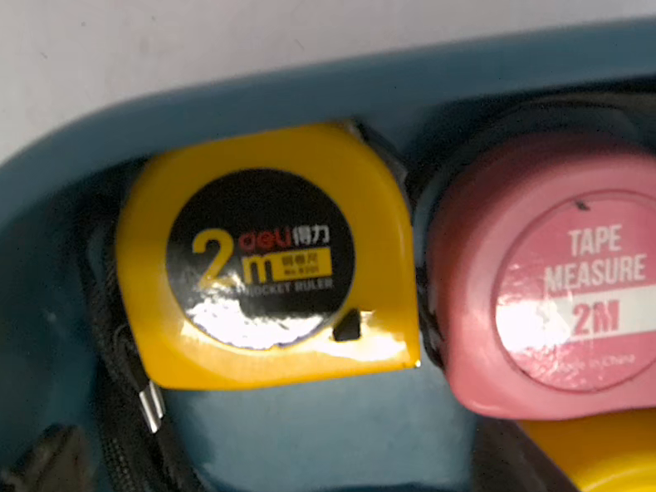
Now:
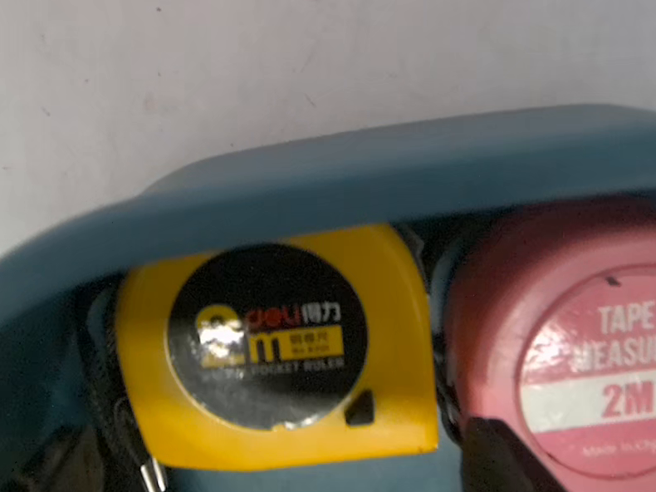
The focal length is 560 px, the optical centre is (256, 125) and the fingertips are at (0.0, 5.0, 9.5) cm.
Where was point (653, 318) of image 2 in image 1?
[619, 241]
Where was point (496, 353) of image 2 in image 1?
[474, 277]
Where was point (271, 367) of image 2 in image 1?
[264, 288]
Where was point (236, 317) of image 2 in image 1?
[231, 241]
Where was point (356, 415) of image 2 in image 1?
[344, 332]
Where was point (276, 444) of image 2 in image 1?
[268, 362]
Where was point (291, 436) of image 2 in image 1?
[282, 354]
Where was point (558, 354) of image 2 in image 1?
[531, 276]
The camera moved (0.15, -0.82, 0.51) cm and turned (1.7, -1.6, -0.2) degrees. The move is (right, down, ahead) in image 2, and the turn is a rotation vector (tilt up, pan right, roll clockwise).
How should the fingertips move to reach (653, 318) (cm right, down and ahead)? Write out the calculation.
In image 1: (619, 241)
Lens distortion: small
Corrected for the turn = (619, 241) rotated by (-1.7, 1.6, 0.2) degrees = (644, 262)
Shift in y = 262 − 318 = -56 px
Pixels from centre = 262 − 125 = 137 px
Depth = (focal length × move down − pixels from centre × move ahead) ÷ shift = (560 × (-0.82) − 137 × 0.51) ÷ (-56) = (-459.2 − 69.87) ÷ (-56) = -529.07 ÷ (-56) = 9.4 cm
Right of the camera ≈ 6.7 cm
Down from the camera ≈ 3.1 cm
Offset = (right, down, depth) − fingertips = (6.7, 3.1, 9.4) − (0.0, 5.0, 9.5) = (6.7, -1.9, -0.1) cm
Would closing now pinch that exact spot? no
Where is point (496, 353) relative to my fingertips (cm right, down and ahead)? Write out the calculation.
In image 1: (474, 277)
Lens distortion: small
Corrected for the turn = (474, 277) rotated by (-1.7, 1.6, 0.2) degrees = (494, 298)
Shift in y = 298 − 353 = -55 px
Pixels from centre = 298 − 125 = 173 px
Depth = (focal length × move down − pixels from centre × move ahead) ÷ shift = (560 × (-0.82) − 173 × 0.51) ÷ (-55) = (-459.2 − 88.23) ÷ (-55) = -547.43 ÷ (-55) = 10.0 cm
Right of the camera ≈ 4.3 cm
Down from the camera ≈ 3.8 cm
Offset = (right, down, depth) − fingertips = (4.3, 3.8, 10.0) − (0.0, 5.0, 9.5) = (4.3, -1.2, 0.5) cm
Would closing now pinch that exact spot? maybe
